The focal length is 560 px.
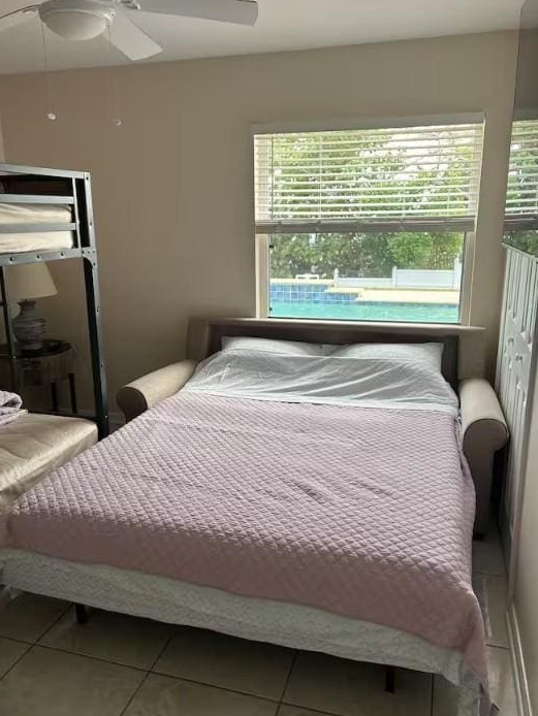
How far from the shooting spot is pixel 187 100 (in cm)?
346

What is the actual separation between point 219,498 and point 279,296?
1.94m

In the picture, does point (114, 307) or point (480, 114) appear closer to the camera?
point (480, 114)

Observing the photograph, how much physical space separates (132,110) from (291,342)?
178cm

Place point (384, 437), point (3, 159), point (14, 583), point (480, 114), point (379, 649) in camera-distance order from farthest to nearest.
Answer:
point (3, 159) → point (480, 114) → point (384, 437) → point (14, 583) → point (379, 649)

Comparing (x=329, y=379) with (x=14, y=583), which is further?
(x=329, y=379)

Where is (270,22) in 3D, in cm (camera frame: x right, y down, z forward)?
(0, -163, 273)

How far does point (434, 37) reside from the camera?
3.01 m

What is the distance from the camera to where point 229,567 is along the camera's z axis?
1751 mm

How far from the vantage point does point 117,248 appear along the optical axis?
3.79 meters

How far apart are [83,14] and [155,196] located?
178cm

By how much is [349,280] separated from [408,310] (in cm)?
41

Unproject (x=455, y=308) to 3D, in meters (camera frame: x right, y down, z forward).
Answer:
(1.13, -0.30, 3.41)

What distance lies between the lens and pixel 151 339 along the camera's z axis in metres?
3.88

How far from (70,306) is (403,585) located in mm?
3144

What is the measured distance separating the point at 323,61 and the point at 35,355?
2497 millimetres

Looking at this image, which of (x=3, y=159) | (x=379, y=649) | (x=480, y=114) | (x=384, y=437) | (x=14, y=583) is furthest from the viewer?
(x=3, y=159)

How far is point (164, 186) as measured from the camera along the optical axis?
3.62 m

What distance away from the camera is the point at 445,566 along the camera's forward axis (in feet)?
5.39

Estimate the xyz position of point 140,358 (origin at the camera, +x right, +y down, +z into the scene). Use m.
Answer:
(-0.90, 0.00, 3.93)

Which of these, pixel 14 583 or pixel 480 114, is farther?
pixel 480 114

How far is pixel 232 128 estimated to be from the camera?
3432mm

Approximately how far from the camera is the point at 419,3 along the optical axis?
2525 mm
